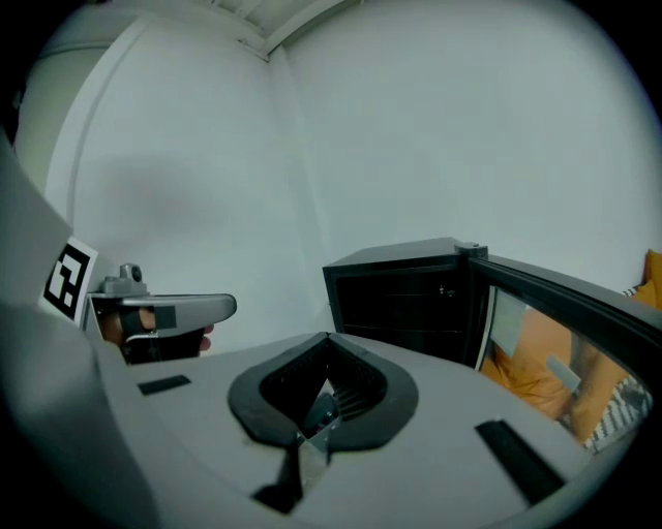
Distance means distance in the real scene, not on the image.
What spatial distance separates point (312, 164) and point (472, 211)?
0.766m

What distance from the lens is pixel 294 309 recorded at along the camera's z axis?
768mm

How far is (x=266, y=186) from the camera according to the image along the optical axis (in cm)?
69.7

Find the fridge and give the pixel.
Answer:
[404, 293]

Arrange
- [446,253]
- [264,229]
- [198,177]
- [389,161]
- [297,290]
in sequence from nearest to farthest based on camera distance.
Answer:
[446,253] < [198,177] < [389,161] < [264,229] < [297,290]

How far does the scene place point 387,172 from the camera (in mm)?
589

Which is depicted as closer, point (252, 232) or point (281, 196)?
point (252, 232)

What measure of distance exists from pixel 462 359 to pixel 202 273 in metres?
0.771

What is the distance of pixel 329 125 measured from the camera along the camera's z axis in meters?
0.654

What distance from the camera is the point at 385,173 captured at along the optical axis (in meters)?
0.595

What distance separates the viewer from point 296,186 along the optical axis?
2.571 feet

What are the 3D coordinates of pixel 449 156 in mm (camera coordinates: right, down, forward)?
(453, -398, 450)

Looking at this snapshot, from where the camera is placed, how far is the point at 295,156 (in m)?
0.753

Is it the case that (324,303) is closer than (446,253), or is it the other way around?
(446,253)

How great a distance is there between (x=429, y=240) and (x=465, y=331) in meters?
0.407

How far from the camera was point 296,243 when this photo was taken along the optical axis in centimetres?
83.5

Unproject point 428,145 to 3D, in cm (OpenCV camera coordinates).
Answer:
(38.4, -45.5, 47.7)

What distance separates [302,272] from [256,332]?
1.276 feet
